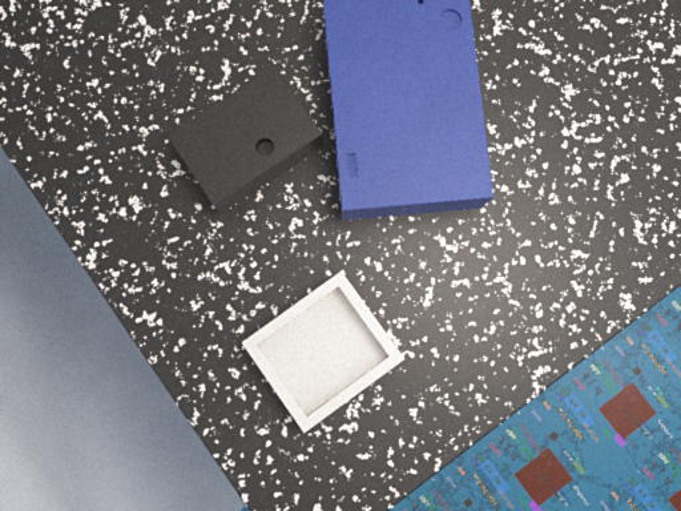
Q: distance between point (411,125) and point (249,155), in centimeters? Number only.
14.2
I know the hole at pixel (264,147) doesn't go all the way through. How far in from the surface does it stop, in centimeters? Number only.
1.0
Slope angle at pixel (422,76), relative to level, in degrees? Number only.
0
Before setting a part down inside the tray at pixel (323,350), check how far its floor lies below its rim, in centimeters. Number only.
1.8
